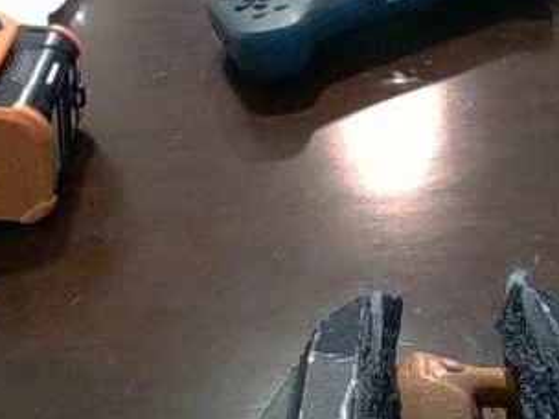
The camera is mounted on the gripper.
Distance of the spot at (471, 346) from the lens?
221 mm.
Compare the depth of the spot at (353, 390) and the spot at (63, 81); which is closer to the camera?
The spot at (353, 390).
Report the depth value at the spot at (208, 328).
247 mm.
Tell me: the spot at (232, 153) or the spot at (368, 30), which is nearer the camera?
The spot at (232, 153).
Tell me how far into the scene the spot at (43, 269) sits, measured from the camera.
283 mm.
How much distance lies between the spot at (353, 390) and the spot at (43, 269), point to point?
221 mm.
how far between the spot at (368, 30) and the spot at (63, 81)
165 mm.
